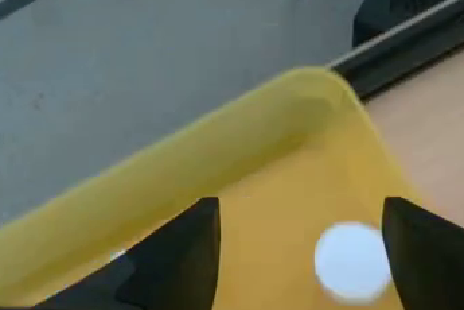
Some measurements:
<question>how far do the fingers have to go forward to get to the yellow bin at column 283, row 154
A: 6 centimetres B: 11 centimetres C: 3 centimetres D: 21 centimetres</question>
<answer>B: 11 centimetres</answer>
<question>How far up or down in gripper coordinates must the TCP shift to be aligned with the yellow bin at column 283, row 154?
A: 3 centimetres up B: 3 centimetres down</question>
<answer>B: 3 centimetres down</answer>
